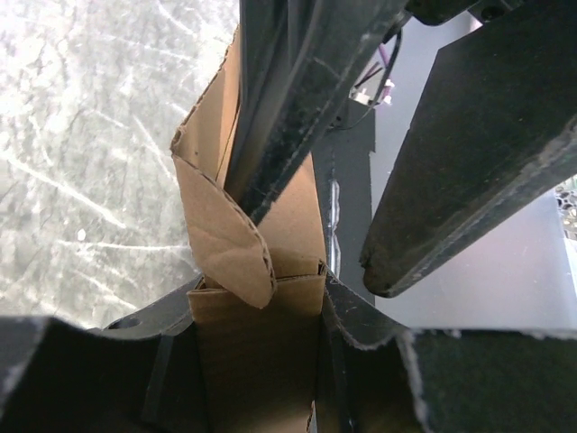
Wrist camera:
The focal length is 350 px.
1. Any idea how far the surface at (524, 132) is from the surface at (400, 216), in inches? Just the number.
1.2
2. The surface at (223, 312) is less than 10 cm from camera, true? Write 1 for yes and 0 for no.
1
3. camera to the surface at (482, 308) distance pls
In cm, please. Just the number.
44.2
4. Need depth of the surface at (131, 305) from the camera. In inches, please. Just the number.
11.1
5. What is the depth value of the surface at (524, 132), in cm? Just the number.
6.5
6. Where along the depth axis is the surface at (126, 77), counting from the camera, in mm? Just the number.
336
